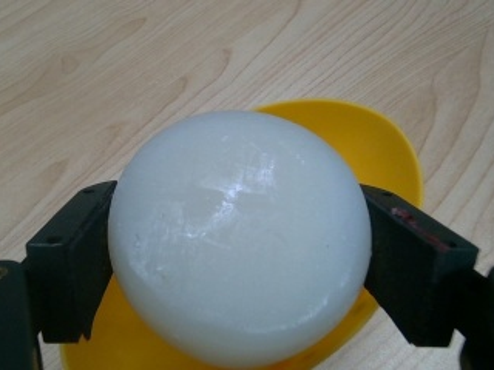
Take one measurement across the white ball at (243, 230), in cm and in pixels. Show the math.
Physical size: about 6.0 cm
Endpoints: (149, 325), (328, 146)
Size in pixels = sqrt((328 - 149)^2 + (325 - 146)^2) = 253 px
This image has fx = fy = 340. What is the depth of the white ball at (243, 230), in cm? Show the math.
Depth = focal length * physical size / size in pixels = 340 * 6.0 / 253 = 8.1 cm
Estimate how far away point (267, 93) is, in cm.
19.0
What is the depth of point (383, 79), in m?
0.19
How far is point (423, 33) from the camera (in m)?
0.20
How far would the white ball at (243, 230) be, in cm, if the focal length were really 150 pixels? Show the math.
Depth = focal length * physical size / size in pixels = 150 * 6.0 / 253 = 3.6 cm
